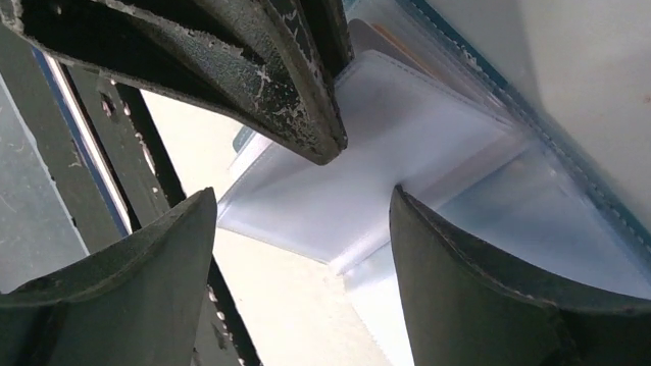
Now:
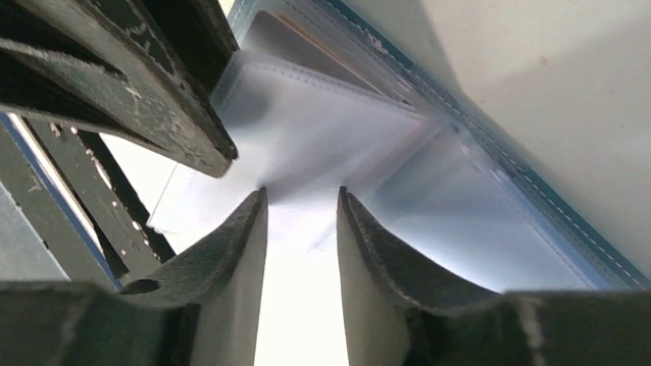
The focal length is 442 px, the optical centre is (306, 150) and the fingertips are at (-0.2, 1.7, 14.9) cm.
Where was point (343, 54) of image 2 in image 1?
[436, 67]
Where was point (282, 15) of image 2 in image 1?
[377, 25]
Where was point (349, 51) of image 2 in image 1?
[443, 65]
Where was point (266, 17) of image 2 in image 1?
[361, 25]
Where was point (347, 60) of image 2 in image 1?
[439, 73]
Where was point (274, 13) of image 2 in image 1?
[369, 23]
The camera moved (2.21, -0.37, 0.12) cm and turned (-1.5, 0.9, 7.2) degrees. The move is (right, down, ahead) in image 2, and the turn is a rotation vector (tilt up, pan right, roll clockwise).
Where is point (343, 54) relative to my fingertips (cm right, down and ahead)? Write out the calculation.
In image 1: (436, 67)
Lens distortion: small
Without the rotation = (436, 67) rotated by (1.5, -0.9, -7.2) degrees = (417, 40)
Shift in x = 417 − 343 = 74 px
Pixels from centre = 417 − 306 = 111 px
Depth = (focal length × move right − pixels from centre × move ahead) ÷ shift = (442 × 2.21 − 111 × 0.12) ÷ 74 = (976.82 − 13.32) ÷ 74 = 963.5 ÷ 74 = 13.0 cm
Right of the camera = (x − centre x) × depth ÷ focal length = (343 − 306) × 13.0 ÷ 442 = 1.1 cm
Down from the camera = (y − centre y) × depth ÷ focal length = (54 − 150) × 13.0 ÷ 442 = -2.8 cm
Offset = (right, down, depth) − fingertips = (1.1, -2.8, 13.0) − (-0.2, 1.7, 14.9) = (1.3, -4.5, -1.9) cm
Between the fingers? no
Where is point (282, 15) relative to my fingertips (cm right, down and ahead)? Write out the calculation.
In image 1: (377, 25)
Lens distortion: small
Without the rotation = (377, 25) rotated by (1.5, -0.9, -7.2) degrees = (353, 5)
Shift in x = 353 − 282 = 71 px
Pixels from centre = 353 − 306 = 47 px
Depth = (focal length × move right − pixels from centre × move ahead) ÷ shift = (442 × 2.21 − 47 × 0.12) ÷ 71 = (976.82 − 5.64) ÷ 71 = 971.18 ÷ 71 = 13.7 cm
Right of the camera = (x − centre x) × depth ÷ focal length = (282 − 306) × 13.7 ÷ 442 = -0.7 cm
Down from the camera = (y − centre y) × depth ÷ focal length = (15 − 150) × 13.7 ÷ 442 = -4.2 cm
Offset = (right, down, depth) − fingertips = (-0.7, -4.2, 13.7) − (-0.2, 1.7, 14.9) = (-0.5, -5.9, -1.2) cm
Between the fingers? no
